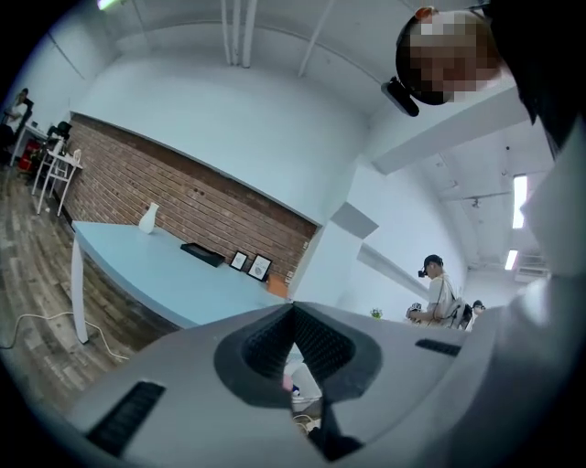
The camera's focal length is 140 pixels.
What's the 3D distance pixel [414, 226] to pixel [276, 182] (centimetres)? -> roughly 184.6cm
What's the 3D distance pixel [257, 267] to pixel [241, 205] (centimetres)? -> roughly 57.1cm
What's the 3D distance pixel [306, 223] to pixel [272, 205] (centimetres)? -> roughly 36.9cm
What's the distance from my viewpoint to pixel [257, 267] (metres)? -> I'd say 1.156m.
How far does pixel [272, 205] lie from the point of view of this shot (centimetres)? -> I'd estimate 123.8cm.
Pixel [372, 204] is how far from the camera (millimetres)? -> Approximately 1078mm.
